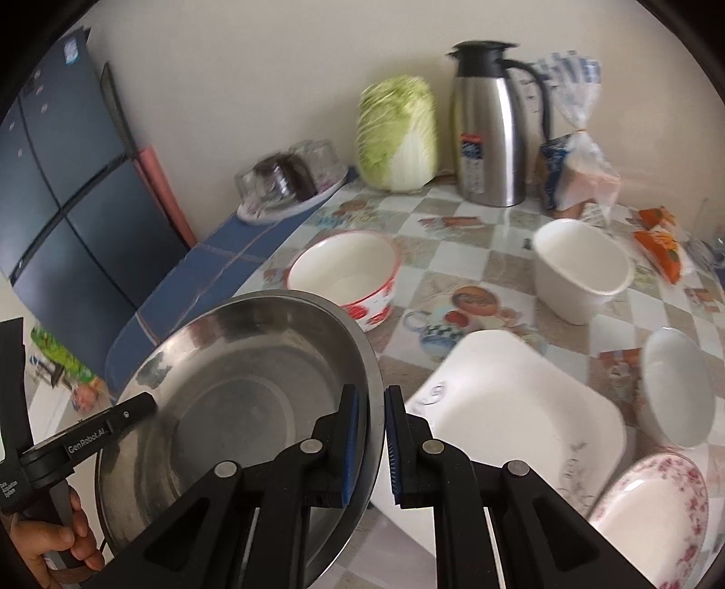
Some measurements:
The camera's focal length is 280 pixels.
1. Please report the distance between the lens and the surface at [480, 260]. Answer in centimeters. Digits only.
31.5
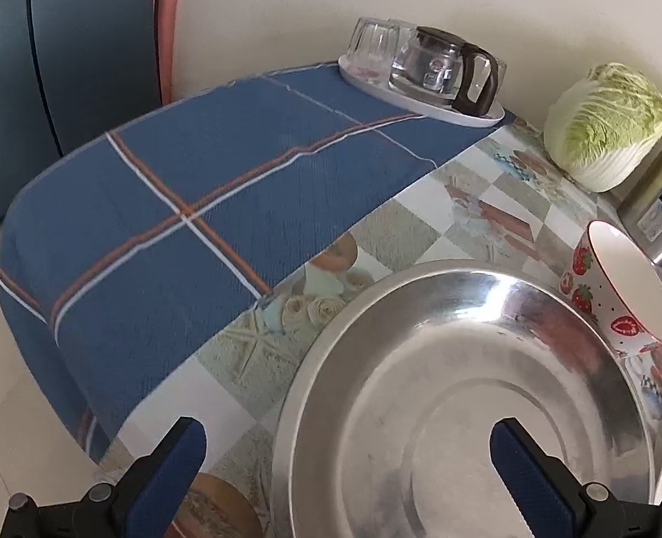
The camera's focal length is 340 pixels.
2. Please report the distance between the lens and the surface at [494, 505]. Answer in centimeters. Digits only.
12.6
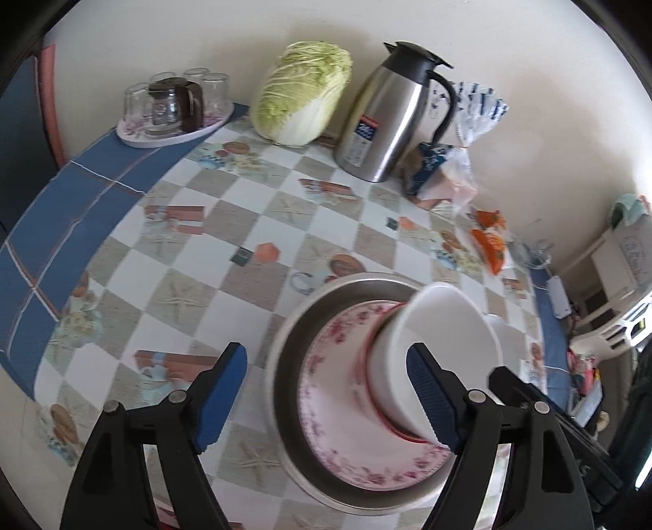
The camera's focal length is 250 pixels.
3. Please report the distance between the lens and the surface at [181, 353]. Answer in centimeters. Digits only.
21.0
